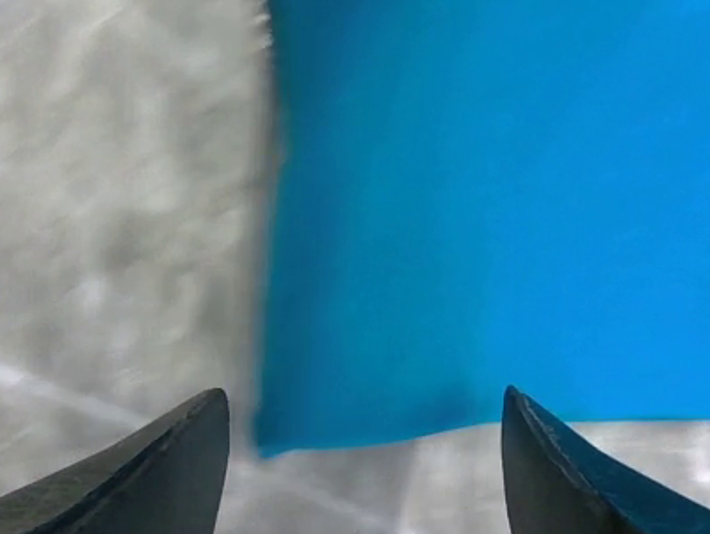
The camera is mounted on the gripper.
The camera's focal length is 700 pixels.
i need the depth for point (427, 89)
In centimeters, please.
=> 16.2 cm.
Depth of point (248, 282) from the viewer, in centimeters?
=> About 16.4 cm.
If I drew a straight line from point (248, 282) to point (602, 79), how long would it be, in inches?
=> Best guess: 3.9 in.
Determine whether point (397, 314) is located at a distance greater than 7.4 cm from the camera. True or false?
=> True.
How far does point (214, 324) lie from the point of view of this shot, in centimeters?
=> About 16.4 cm.
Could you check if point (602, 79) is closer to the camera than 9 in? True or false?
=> True.
